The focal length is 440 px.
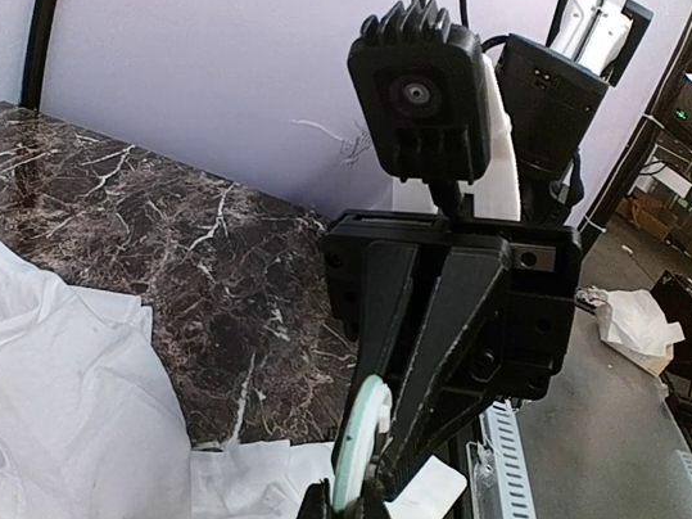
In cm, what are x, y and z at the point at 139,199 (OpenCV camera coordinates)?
(-25.1, -7.4, 49.3)

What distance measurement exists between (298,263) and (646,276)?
178.39 inches

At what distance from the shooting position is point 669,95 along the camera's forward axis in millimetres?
530

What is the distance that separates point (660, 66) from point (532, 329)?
0.637m

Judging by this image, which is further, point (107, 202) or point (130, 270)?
point (107, 202)

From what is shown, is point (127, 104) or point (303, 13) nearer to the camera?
point (303, 13)

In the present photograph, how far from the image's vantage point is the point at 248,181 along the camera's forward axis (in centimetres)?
68.8

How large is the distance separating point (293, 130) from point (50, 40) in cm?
48.8

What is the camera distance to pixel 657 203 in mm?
4838

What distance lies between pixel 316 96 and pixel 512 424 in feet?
1.642

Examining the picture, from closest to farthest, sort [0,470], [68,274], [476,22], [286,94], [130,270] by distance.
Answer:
[0,470]
[68,274]
[130,270]
[476,22]
[286,94]

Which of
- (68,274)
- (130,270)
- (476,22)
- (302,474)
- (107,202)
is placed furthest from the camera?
(476,22)

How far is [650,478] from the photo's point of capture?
41.2 centimetres

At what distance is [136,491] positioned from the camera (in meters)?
0.162

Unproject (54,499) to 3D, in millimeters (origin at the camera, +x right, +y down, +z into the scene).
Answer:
(-132, 109, 150)

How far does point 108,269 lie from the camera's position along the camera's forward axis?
0.377 meters

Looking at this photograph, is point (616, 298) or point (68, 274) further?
point (616, 298)

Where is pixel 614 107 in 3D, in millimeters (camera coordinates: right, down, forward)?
(413, -234, 565)

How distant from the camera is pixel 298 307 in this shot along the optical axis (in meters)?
0.448

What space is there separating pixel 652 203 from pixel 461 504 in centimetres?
622.5

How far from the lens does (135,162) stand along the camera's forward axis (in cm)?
56.4

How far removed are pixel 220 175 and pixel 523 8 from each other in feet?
1.729

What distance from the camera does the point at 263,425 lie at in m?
0.312
